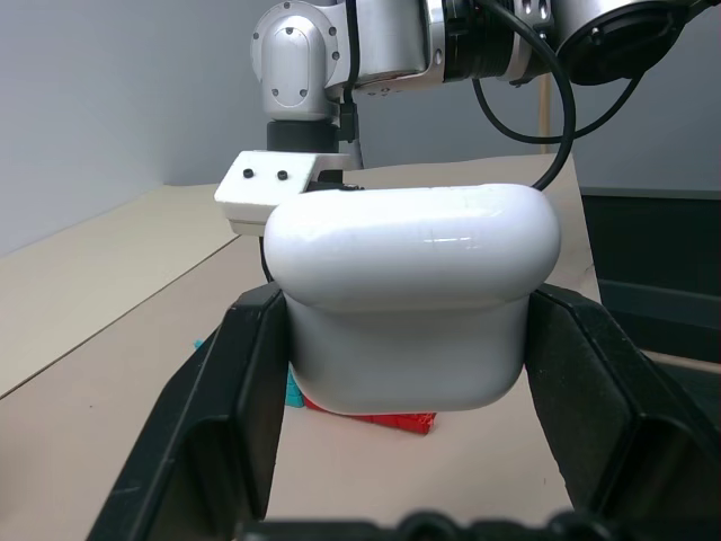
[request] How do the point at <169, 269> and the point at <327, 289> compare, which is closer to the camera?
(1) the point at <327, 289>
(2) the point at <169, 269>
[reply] 1
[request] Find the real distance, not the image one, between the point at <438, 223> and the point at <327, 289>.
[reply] 22 millimeters
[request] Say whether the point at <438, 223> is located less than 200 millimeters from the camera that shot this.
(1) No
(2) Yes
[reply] 2
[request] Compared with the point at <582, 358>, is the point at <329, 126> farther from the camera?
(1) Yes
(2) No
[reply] 1
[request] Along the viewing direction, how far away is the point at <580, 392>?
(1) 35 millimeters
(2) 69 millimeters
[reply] 2
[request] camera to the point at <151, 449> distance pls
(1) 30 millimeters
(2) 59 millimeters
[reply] 2
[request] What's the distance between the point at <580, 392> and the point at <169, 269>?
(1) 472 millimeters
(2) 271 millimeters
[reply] 1
